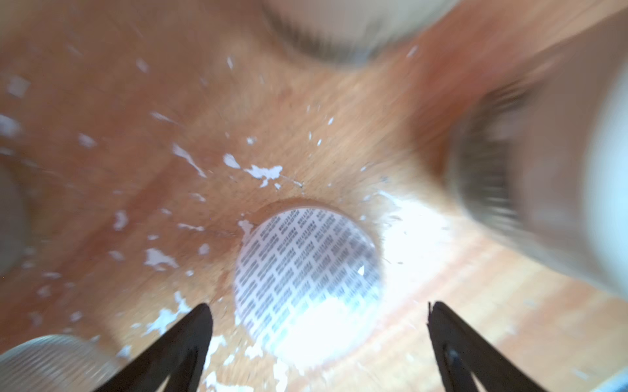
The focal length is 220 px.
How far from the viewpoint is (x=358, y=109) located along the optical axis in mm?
122

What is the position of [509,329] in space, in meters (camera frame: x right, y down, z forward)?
(0.121, 0.083, 0.138)

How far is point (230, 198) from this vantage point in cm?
12.7

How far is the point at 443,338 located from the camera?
84mm

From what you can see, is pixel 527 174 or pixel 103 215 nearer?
pixel 527 174

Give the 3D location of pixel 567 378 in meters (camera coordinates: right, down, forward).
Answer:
(0.162, 0.115, 0.143)

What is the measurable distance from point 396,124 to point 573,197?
0.08 m

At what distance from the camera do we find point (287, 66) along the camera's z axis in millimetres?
119

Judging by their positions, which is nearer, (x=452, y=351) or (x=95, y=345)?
(x=452, y=351)

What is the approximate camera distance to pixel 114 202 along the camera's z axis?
0.415 feet

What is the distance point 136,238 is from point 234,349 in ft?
0.28

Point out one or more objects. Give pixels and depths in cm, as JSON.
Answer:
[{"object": "dotted lid", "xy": [306, 271], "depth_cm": 12.3}]

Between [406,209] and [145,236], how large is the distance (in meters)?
0.15

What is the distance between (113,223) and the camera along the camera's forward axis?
12.8 centimetres

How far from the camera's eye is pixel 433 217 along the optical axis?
129mm

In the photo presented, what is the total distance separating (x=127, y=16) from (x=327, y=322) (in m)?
0.19

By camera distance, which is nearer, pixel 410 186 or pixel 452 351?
pixel 452 351

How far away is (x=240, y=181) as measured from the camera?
12.6cm
